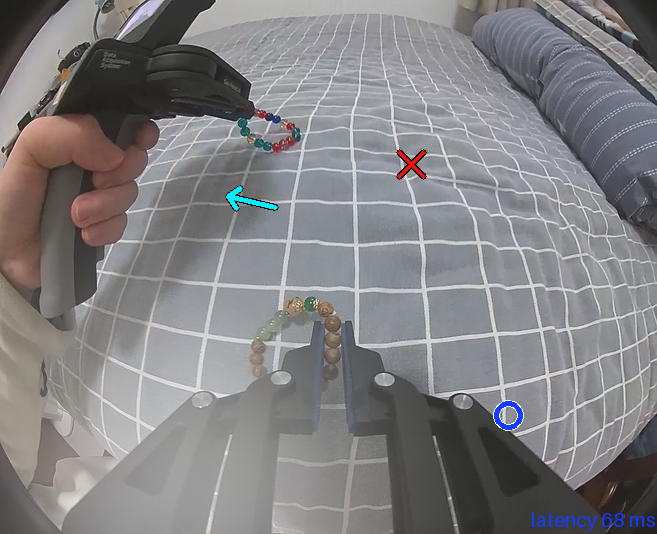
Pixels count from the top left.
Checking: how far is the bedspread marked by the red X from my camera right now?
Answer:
22.3 centimeters.
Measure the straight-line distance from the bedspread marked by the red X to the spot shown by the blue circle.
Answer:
22.8 centimeters.
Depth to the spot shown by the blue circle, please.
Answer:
11.5 centimeters.
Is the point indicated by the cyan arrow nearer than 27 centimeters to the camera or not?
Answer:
Yes.
